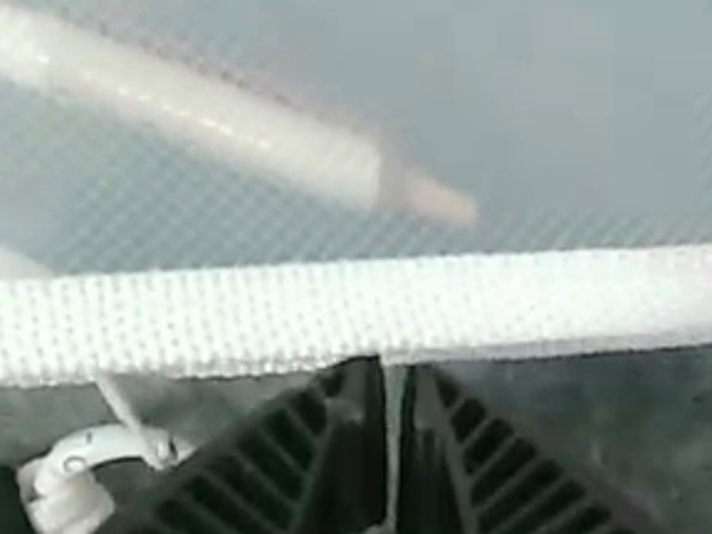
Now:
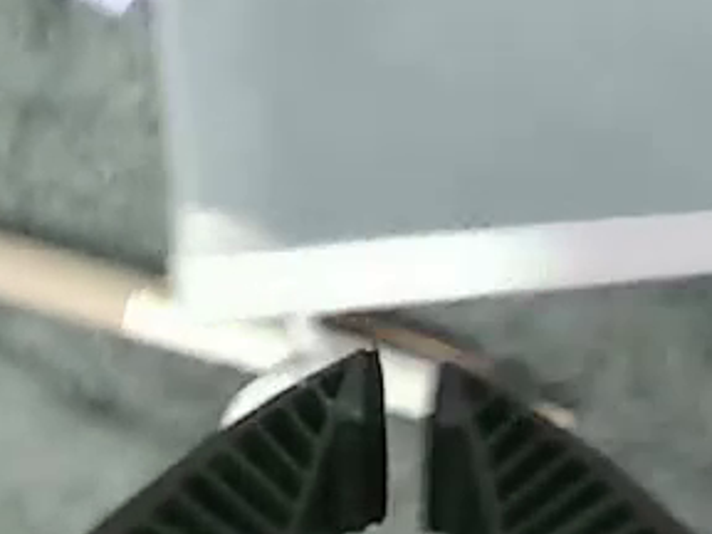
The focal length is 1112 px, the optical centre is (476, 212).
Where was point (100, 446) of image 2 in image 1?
out of view
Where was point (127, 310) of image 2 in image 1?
out of view
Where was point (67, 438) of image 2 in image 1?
out of view
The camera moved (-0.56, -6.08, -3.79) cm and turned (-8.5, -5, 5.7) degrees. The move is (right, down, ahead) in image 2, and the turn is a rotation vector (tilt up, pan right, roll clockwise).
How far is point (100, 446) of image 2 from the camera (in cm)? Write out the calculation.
In image 1: out of view, so can't triangulate
Estimated depth: about 20.1 cm
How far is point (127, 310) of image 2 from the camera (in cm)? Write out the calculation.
In image 1: out of view, so can't triangulate
Estimated depth: about 19.7 cm
